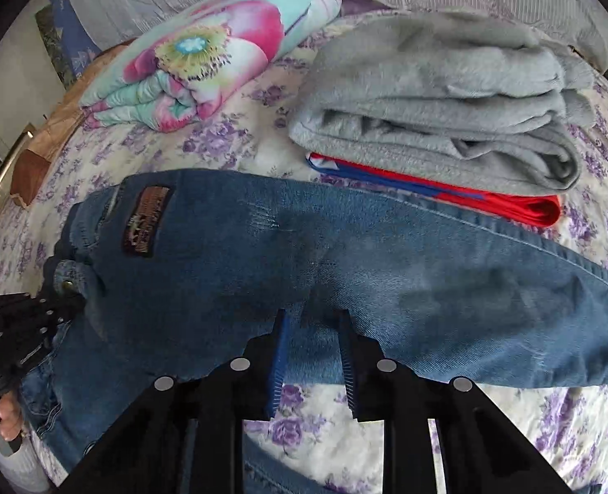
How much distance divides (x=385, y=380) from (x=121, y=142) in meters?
0.417

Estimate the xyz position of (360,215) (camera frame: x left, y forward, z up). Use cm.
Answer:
(-3.6, 15.7, 2.0)

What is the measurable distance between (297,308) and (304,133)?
122mm

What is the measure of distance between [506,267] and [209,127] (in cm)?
29.7

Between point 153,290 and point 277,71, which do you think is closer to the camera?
point 153,290

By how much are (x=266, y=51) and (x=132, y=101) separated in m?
0.203

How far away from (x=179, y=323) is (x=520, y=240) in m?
0.246

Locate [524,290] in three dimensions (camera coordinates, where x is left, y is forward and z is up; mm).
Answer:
(-144, 118, -27)

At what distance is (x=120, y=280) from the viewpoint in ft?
0.522

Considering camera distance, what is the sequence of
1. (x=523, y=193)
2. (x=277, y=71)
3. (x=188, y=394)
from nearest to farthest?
(x=188, y=394) < (x=523, y=193) < (x=277, y=71)

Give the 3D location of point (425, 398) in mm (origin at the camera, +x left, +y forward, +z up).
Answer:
(-38, 63, -48)

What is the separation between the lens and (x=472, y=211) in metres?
0.154

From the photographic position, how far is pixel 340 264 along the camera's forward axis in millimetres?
146

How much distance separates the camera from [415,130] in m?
0.152

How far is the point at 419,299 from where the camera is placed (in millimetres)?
133

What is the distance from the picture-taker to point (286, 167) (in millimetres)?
214

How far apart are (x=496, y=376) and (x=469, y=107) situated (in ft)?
0.553

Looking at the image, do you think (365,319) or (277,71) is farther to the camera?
(277,71)

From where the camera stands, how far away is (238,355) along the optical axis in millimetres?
139

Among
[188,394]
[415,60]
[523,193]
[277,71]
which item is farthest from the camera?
[277,71]

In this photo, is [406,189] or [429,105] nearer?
[429,105]

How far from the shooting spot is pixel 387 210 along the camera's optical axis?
15.6 cm

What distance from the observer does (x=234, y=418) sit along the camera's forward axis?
55mm
